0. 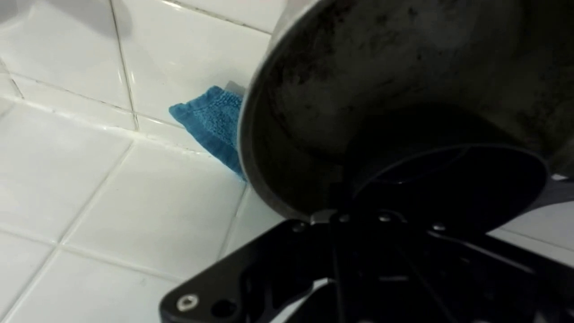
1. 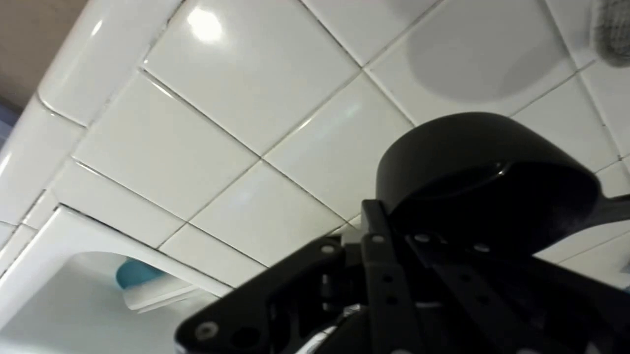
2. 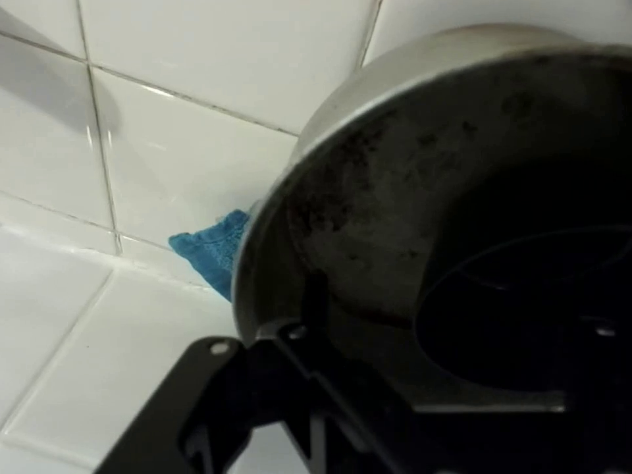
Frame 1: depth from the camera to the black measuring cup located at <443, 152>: 15.1 centimetres.
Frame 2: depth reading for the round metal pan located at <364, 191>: 19.1 centimetres.
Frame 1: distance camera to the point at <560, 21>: 24.1 centimetres.
